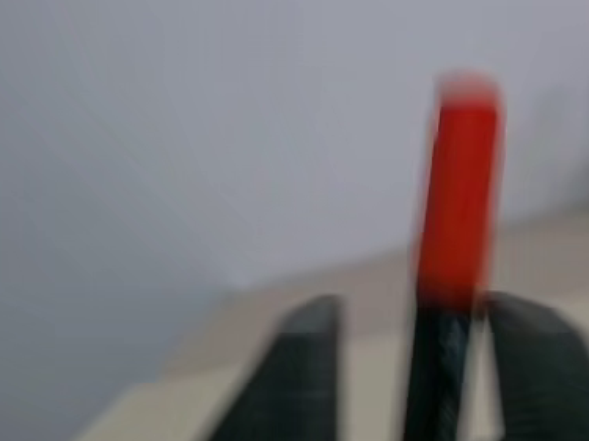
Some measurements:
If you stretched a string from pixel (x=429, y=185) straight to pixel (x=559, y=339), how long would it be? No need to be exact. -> 4 cm
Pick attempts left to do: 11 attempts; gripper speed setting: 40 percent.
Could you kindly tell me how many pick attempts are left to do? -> 11 attempts
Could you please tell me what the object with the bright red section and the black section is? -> It is a slim, stick-like object that looks like a marker, though it is too blurry to be certain.
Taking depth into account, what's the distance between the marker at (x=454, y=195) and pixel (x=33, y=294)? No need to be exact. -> 84 cm
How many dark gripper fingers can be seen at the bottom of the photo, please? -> There are two dark gripper fingers in view.
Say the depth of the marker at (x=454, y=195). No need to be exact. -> 10 cm
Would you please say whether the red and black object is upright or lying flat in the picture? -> Roughly upright, leaning slightly
